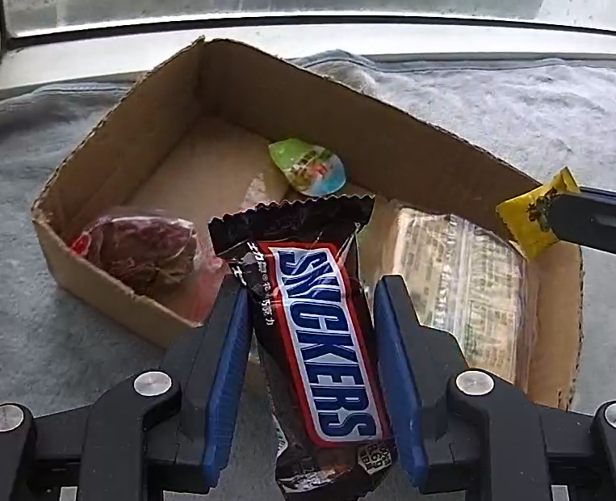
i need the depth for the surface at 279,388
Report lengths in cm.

It's roughly 9.9 cm from the lens.

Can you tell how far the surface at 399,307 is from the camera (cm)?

Around 10.0 cm.

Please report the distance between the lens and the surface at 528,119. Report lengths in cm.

42.6 cm from the camera.

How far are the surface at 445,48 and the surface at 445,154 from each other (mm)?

About 203 mm, straight-line.

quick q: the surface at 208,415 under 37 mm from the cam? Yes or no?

no

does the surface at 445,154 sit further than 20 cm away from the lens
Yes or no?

yes

